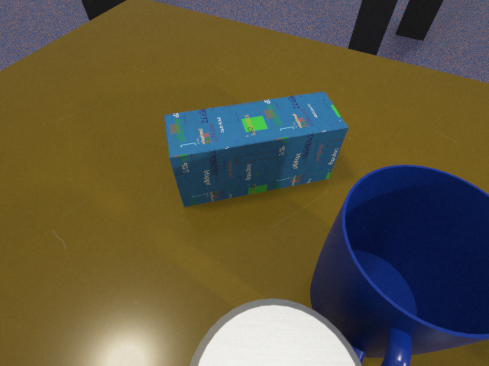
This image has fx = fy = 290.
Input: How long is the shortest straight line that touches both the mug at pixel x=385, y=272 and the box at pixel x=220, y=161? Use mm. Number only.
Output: 76
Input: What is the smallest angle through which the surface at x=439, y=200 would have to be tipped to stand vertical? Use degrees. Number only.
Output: 1
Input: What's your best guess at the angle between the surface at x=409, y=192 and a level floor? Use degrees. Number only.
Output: 89
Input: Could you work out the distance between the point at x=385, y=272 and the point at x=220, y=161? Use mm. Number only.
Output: 167
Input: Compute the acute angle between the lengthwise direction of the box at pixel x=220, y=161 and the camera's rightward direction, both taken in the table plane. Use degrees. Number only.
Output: 14
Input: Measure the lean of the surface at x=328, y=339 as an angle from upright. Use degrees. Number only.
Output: 90
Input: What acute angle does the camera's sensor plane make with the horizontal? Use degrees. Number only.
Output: 37
